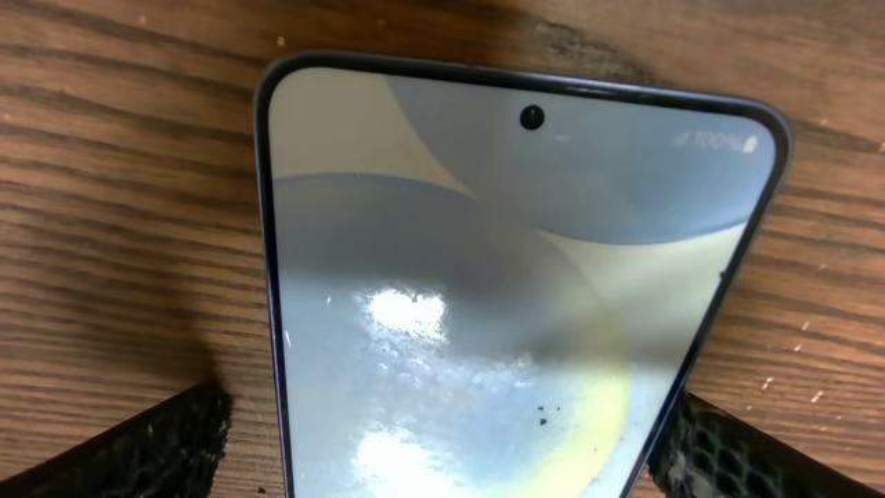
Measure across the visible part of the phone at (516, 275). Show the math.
Actual size: about 8.3 cm
Edge pixels: (267, 275), (733, 275)
Size in the image = 733 - 267 = 466 px
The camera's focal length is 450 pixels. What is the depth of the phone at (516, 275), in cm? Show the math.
Depth = focal length * actual size / size in the image = 450 * 8.3 / 466 = 8.0 cm
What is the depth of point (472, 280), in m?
0.079
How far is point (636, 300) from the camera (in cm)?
8.1
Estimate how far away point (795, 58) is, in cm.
6.6
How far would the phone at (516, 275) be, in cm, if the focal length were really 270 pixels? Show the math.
Depth = focal length * actual size / size in the image = 270 * 8.3 / 466 = 4.8 cm
